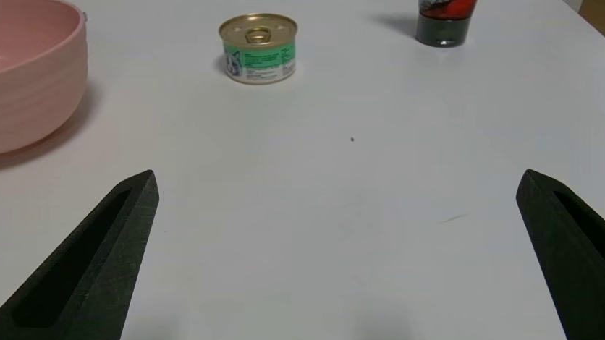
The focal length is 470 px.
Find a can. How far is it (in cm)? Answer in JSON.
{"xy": [257, 33], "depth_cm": 38.9}
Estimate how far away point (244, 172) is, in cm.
30.7
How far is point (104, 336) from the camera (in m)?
0.085
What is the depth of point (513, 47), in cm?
44.3
